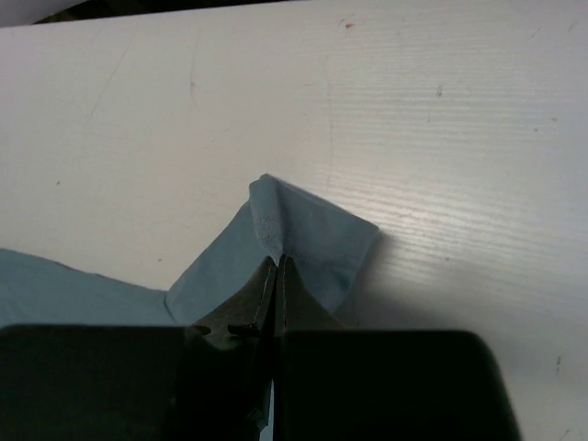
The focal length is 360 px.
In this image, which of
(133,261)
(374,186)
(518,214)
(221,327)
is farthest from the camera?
(133,261)

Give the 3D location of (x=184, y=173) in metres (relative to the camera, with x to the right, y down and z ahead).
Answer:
(-0.089, -0.042, 0.289)

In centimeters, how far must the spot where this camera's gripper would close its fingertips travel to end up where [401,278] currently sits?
9.8

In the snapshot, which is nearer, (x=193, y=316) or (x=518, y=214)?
(x=518, y=214)

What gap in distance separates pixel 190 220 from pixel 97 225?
0.104 metres

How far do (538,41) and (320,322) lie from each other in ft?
0.714

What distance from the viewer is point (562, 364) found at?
0.181 meters

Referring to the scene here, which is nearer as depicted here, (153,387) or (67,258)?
(153,387)

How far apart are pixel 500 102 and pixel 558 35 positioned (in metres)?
0.045

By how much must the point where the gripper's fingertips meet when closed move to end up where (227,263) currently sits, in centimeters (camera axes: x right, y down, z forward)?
(-4.3, 1.1, 11.4)

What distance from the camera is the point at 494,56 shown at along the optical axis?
0.685 feet

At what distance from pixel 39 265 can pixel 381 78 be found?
0.348 m

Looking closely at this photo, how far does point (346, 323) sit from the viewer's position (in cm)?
22.6

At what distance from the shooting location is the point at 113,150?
1.063 feet

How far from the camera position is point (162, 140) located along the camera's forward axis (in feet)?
0.991

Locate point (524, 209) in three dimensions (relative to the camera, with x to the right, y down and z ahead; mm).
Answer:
(126, -9, 195)

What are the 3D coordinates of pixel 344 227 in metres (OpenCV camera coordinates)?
(0.031, 0.001, 0.220)

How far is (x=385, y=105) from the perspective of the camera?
0.231 metres

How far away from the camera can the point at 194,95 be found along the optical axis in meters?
0.294

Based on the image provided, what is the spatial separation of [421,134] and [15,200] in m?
0.402

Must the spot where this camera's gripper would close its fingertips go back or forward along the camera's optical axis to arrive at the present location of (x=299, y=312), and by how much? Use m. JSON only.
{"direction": "back", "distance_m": 0.061}

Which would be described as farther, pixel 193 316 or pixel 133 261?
pixel 133 261

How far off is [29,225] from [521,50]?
438 mm

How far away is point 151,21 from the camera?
0.323 meters

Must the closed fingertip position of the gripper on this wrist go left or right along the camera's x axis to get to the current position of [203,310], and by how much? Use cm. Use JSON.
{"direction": "left", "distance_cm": 6.1}

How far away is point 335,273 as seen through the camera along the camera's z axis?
0.726 ft

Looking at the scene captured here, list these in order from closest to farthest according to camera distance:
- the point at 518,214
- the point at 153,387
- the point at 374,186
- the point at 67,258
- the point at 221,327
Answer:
1. the point at 153,387
2. the point at 221,327
3. the point at 518,214
4. the point at 374,186
5. the point at 67,258
